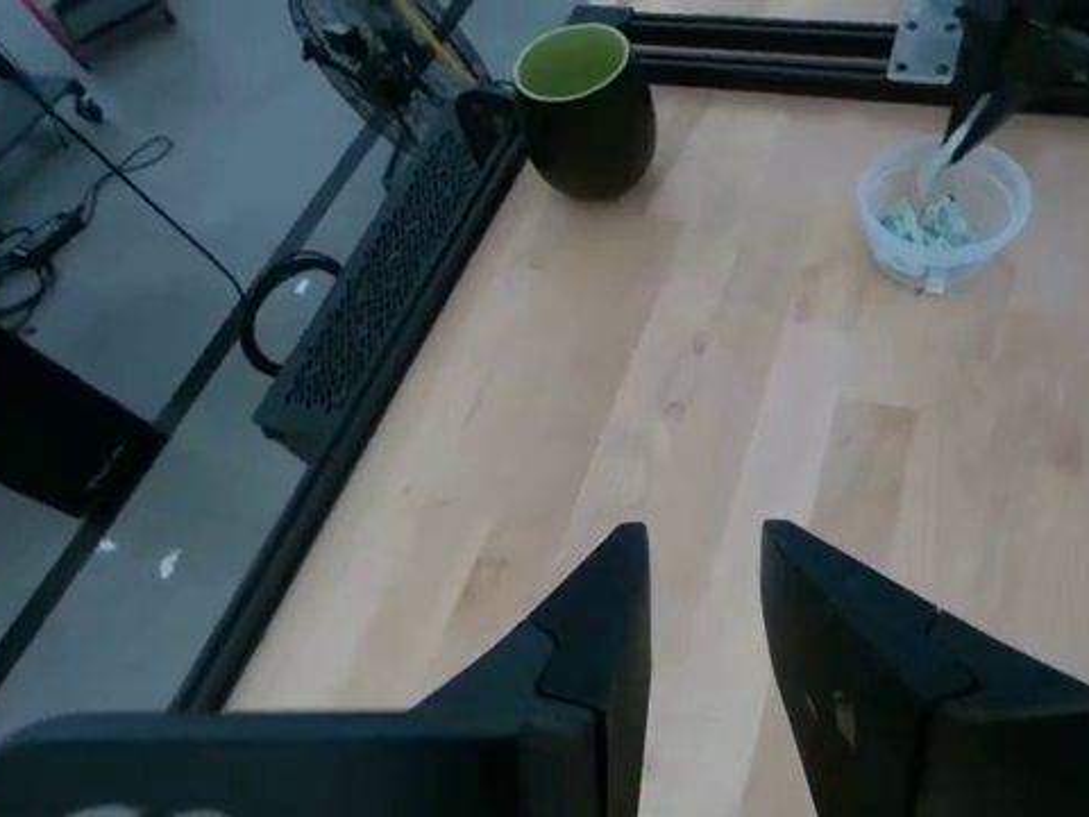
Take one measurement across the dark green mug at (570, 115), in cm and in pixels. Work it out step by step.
Actual size ≈ 9.1 cm
Edge pixels: (525, 125), (649, 100)
Size in pixels = √((649 − 525)² + (125 − 100)²) = 126 px
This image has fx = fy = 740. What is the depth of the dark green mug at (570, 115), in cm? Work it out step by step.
Distance = focal length × actual size / size in pixels = 740 × 9.1 / 126 = 53.4 cm
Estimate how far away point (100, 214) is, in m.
2.11
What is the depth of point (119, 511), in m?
1.57
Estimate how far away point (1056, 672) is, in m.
0.06
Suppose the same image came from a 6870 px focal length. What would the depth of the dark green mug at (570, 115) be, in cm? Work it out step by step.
Distance = focal length × actual size / size in pixels = 6870 × 9.1 / 126 = 496.2 cm
